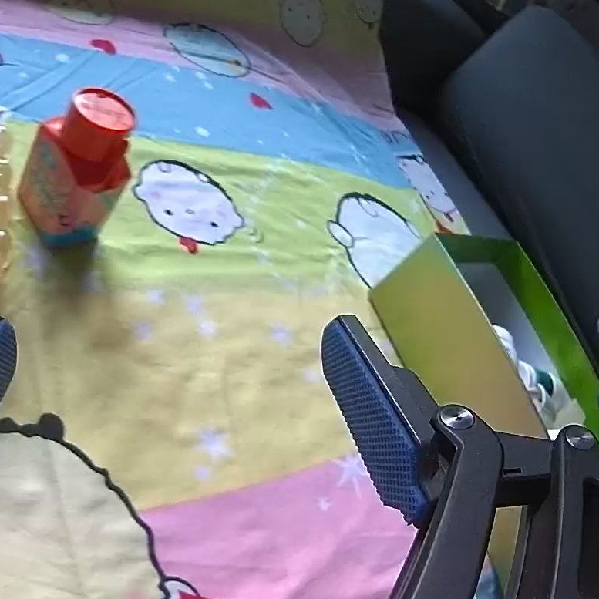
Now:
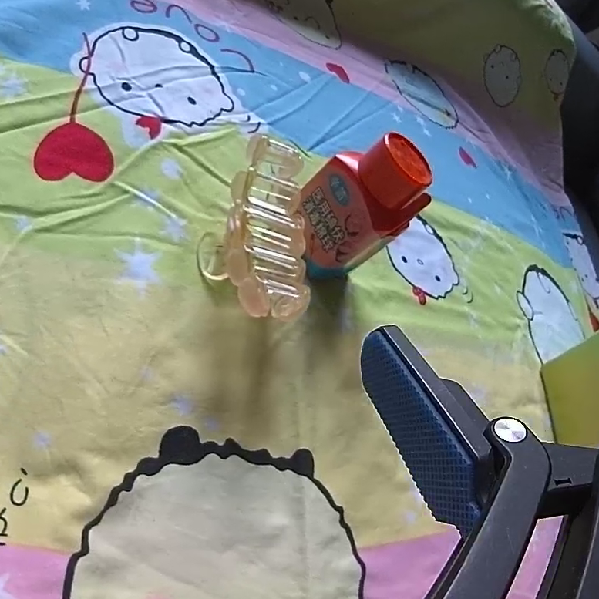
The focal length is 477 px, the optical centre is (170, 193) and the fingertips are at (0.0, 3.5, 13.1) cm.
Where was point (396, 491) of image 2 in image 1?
[178, 447]
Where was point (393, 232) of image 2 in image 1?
[108, 184]
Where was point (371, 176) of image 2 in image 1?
[69, 135]
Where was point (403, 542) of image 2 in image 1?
[198, 500]
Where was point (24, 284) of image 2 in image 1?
out of view
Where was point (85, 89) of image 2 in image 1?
out of view
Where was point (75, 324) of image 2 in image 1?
out of view
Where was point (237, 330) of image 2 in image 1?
out of view
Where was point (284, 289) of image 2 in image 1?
out of view
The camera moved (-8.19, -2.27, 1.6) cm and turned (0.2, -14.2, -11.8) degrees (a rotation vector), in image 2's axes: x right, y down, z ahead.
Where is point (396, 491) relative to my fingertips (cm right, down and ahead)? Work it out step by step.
In image 1: (178, 447)
Lens distortion: too large to triangulate
Depth ≈ 17.8 cm
Right of the camera ≈ 10.9 cm
Down from the camera ≈ 14.4 cm
Offset = (right, down, depth) - fingertips = (10.9, 14.4, 17.8) - (0.0, 3.5, 13.1) = (10.9, 10.9, 4.7) cm
Is that point where the fingertips would close? no
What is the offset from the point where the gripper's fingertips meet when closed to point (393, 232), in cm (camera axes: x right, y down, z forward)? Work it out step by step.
In image 1: (108, 184)
Lens distortion: too large to triangulate
Depth ≈ 21.6 cm
Right of the camera ≈ 11.0 cm
Down from the camera ≈ 1.9 cm
Offset = (right, down, depth) - fingertips = (11.0, 1.9, 21.6) - (0.0, 3.5, 13.1) = (11.0, -1.6, 8.5) cm
Is that point where the fingertips would close? no
